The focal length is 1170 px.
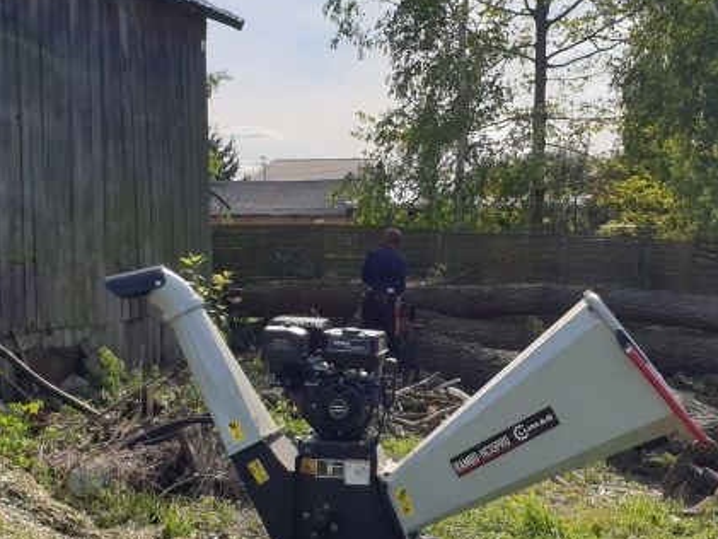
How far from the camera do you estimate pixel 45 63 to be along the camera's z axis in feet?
38.7

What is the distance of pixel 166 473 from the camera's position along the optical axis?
26.2ft

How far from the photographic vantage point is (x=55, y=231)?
1197 cm

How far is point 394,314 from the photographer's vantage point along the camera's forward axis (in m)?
12.8

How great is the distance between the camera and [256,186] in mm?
53633

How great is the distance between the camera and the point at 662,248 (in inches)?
702

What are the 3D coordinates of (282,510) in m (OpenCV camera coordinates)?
(-0.31, 0.99, 4.81)

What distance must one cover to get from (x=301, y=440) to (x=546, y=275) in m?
13.7

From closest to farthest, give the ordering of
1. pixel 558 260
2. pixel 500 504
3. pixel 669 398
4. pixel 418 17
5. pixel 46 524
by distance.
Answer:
1. pixel 669 398
2. pixel 46 524
3. pixel 500 504
4. pixel 558 260
5. pixel 418 17

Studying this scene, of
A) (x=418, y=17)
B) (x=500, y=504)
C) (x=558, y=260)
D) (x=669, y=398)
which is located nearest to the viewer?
(x=669, y=398)

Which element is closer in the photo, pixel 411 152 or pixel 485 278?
pixel 485 278

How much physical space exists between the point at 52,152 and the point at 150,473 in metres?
5.10

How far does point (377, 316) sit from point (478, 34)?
10962 mm

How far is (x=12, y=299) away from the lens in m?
11.4

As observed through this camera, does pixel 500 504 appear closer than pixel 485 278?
Yes

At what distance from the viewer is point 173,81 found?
13.9 metres

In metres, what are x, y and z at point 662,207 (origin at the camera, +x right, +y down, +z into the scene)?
(6.28, -1.29, 23.96)

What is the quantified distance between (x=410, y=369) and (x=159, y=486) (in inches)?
244

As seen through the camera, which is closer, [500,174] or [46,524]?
[46,524]

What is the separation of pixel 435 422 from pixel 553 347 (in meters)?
6.78

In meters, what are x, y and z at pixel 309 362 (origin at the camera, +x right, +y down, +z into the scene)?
(-0.20, 0.38, 4.84)

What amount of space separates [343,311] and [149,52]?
180 inches

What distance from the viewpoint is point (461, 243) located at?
18811 millimetres
